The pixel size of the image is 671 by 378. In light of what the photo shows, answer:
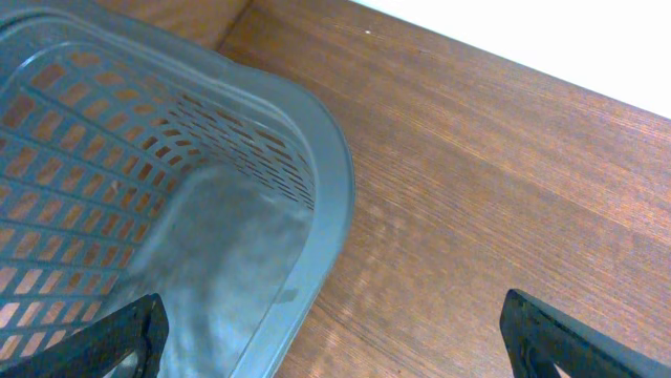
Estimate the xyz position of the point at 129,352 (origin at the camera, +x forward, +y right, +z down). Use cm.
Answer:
(8.0, -4.9, 3.8)

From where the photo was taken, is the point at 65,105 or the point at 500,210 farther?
the point at 500,210

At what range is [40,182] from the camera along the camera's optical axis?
31.1cm

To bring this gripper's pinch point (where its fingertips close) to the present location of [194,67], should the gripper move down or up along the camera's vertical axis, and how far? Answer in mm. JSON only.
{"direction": "up", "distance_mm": 104}

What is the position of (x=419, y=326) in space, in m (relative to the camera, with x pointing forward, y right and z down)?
(0.400, 0.097, 0.160)

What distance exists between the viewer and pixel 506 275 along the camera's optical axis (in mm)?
399

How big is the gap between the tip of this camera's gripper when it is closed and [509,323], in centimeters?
4.7

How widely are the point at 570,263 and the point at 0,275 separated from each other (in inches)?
23.34

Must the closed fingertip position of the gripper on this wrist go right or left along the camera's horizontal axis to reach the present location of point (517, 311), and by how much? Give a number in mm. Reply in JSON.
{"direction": "right", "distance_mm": 47}

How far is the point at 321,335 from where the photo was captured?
0.41 m

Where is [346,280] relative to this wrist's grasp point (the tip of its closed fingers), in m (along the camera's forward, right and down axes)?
(0.332, 0.012, 0.080)

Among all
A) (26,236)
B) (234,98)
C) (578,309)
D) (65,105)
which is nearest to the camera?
(234,98)

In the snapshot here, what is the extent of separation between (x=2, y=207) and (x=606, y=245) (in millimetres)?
610

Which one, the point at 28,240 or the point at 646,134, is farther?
the point at 646,134

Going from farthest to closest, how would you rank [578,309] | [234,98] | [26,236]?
[578,309] > [26,236] > [234,98]

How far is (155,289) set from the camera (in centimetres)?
45.2

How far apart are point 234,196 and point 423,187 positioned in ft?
0.84

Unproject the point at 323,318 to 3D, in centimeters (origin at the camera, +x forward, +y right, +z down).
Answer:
(42.0, -1.8, 15.9)

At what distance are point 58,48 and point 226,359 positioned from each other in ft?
1.18

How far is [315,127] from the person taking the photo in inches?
6.68

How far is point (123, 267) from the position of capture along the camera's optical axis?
45.3cm

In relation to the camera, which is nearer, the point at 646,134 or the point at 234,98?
the point at 234,98

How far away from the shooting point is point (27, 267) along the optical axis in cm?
33.3

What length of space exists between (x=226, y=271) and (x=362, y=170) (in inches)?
8.74

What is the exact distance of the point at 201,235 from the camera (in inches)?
18.18

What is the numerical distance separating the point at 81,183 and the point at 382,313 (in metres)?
0.36

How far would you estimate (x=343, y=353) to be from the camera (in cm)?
40.6
